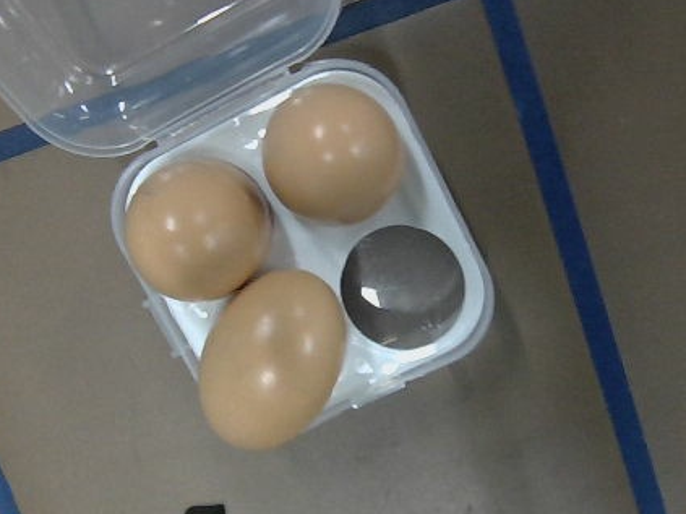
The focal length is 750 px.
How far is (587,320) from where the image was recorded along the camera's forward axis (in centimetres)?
26.3

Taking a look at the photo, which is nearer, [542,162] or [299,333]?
[299,333]

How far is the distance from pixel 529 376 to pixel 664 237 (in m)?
0.068

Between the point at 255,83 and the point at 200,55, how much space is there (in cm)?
3.2

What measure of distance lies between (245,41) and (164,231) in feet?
0.274

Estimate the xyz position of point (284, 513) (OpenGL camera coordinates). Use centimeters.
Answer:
(-2.2, -9.7, -28.4)

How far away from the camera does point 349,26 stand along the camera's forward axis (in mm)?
256

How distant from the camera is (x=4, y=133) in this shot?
272mm

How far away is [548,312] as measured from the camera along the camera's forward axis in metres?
0.264

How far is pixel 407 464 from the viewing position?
276 millimetres

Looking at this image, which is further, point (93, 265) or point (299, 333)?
point (93, 265)

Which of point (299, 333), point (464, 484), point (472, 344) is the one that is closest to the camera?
point (299, 333)

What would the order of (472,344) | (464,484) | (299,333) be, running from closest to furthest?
(299,333) → (472,344) → (464,484)

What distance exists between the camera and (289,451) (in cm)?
28.0

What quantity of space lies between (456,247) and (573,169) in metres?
0.055

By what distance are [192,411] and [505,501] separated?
12.2cm

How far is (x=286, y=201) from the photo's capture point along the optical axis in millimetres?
218

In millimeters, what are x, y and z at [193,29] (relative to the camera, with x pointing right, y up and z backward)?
(-50, 77, -259)

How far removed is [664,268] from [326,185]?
5.10 inches

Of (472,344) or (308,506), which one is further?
(308,506)

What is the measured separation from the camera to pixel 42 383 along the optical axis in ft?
0.934

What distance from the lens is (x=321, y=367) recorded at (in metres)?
0.218

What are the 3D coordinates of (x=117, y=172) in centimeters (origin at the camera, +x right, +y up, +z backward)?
(-7.9, 3.0, -27.1)
